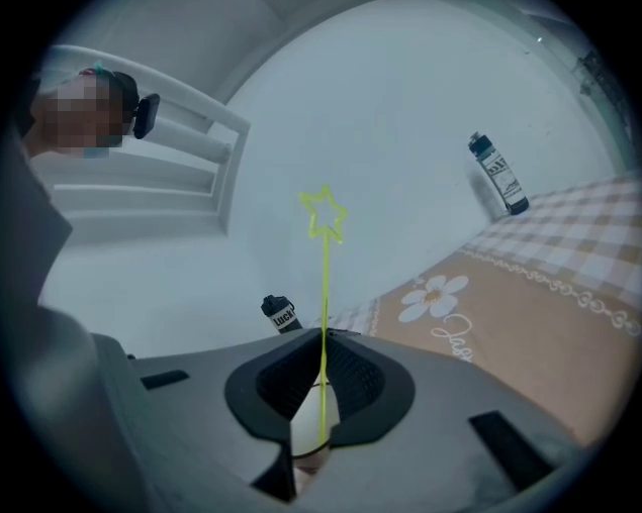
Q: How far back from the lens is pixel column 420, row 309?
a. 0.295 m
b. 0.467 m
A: a
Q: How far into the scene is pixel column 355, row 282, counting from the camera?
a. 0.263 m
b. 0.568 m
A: b
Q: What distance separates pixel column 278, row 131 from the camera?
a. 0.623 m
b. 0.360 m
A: a
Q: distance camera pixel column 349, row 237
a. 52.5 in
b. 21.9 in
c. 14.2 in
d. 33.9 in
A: b
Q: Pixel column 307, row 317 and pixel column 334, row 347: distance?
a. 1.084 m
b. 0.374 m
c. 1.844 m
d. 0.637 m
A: d
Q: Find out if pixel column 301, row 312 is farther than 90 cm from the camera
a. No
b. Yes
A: a
